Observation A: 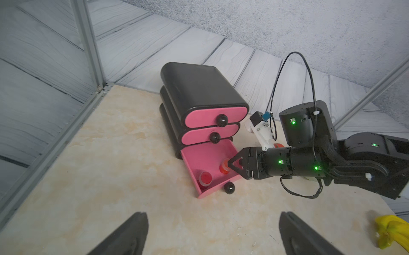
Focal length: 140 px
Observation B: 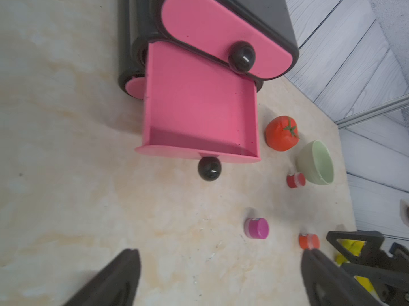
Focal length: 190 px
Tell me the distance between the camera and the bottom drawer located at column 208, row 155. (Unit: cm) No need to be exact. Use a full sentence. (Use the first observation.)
The z-distance from the camera to the bottom drawer located at column 208, row 155 is 43cm.

